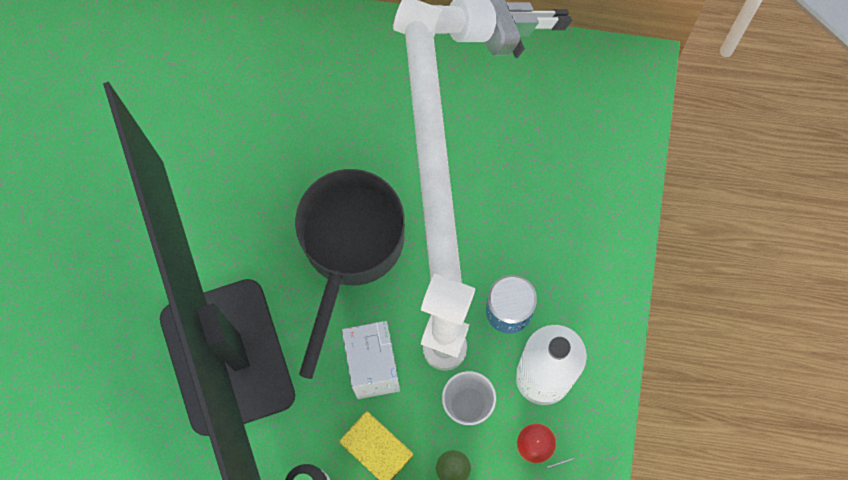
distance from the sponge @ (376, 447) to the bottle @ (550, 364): 0.36 m
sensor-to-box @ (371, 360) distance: 2.11 m
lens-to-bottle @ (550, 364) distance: 1.99 m
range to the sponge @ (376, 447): 2.20 m
